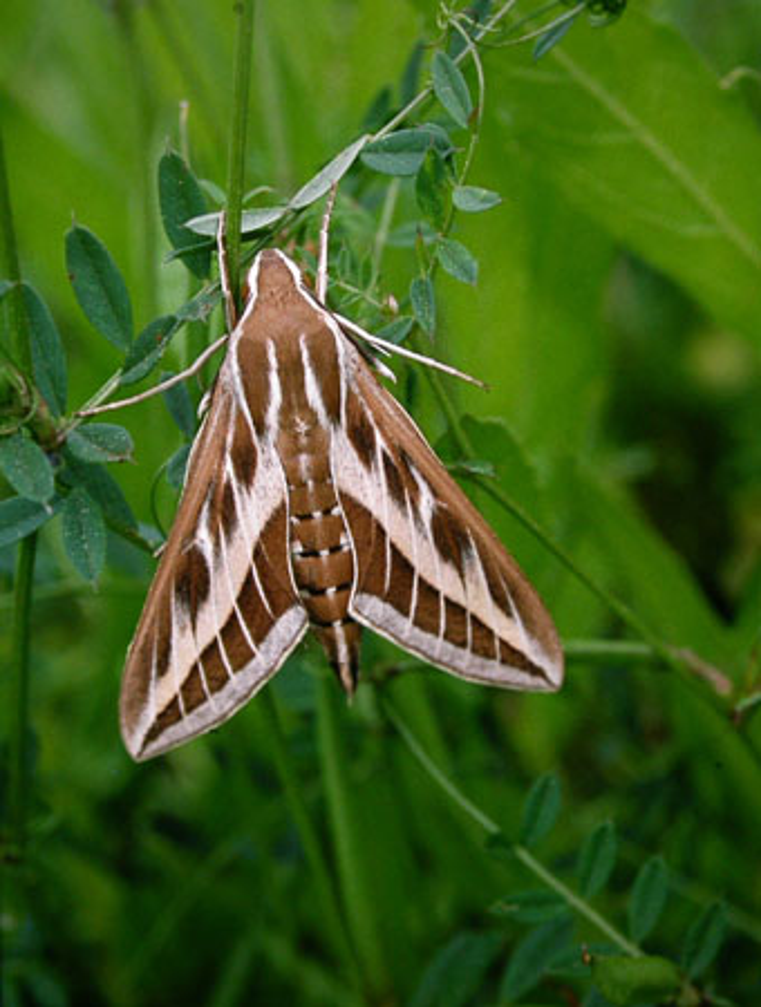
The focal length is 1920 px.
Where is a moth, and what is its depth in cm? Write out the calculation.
Location: (318, 535)
Opposite edges: (283, 253), (350, 692)
Apparent size = sqrt((350 - 283)^2 + (692 - 253)^2) = 444 px
Actual size ≈ 3.9 cm
Distance from the camera = focal length * actual size / apparent size = 1920 * 3.9 / 444 = 16.9 cm
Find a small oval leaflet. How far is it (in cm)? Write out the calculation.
Location: (45, 352)
Opposite edges: (30, 285), (61, 415)
Apparent size = sqrt((61 - 30)^2 + (415 - 285)^2) = 134 px
Actual size ≈ 1.1 cm
Distance from the camera = focal length * actual size / apparent size = 1920 * 1.1 / 134 = 15.8 cm
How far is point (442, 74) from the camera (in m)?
0.152
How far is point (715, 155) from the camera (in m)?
0.210
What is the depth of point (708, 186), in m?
0.213
